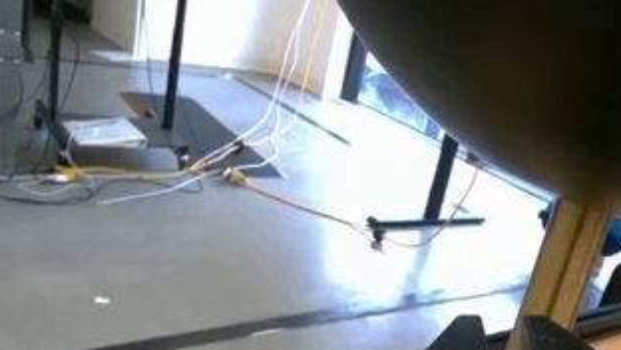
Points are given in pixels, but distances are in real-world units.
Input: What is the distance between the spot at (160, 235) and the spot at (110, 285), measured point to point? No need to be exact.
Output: 0.4 m
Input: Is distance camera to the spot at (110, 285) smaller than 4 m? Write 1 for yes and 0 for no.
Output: 1
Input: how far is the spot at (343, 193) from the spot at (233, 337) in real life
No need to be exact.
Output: 1.6 m
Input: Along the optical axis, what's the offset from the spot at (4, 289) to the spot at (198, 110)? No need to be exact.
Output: 2.1 m
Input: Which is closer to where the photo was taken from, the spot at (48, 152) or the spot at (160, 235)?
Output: the spot at (160, 235)
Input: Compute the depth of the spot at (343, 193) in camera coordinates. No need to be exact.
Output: 3.5 m
